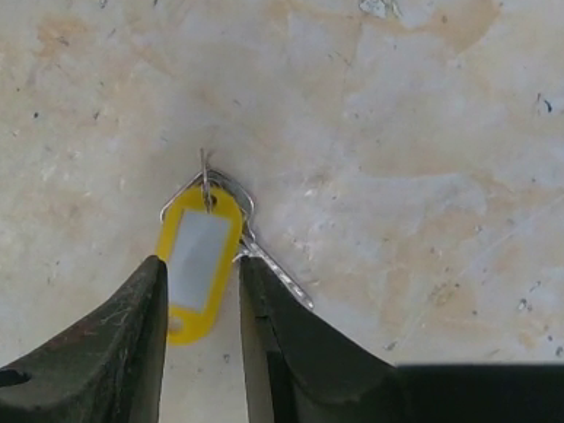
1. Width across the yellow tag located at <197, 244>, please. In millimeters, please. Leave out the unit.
22
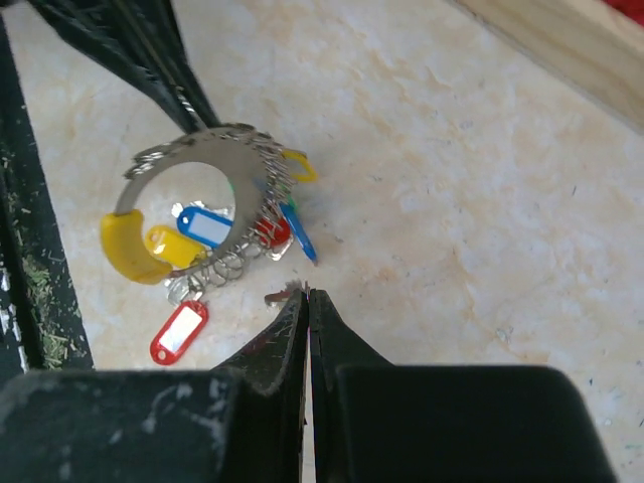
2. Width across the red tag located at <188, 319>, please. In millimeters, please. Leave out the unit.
22
